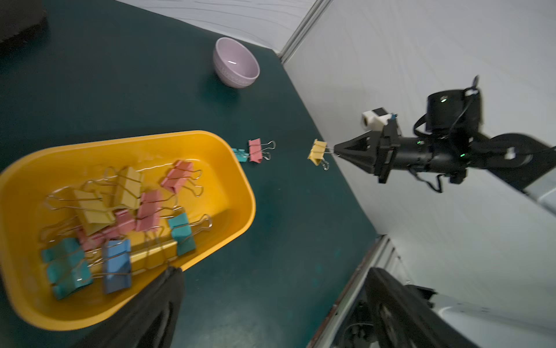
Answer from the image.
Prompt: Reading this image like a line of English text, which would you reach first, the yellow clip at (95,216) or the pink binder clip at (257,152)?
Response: The yellow clip.

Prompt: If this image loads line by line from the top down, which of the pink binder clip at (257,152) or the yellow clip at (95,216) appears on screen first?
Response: The pink binder clip.

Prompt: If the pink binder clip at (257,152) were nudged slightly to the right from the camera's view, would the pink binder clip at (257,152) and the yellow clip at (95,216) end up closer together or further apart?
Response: Further apart.

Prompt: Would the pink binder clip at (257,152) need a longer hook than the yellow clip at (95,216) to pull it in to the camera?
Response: Yes.

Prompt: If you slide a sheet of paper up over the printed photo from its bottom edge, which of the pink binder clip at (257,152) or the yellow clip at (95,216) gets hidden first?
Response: The yellow clip.

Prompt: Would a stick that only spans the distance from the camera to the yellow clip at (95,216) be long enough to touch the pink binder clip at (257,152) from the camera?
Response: No.

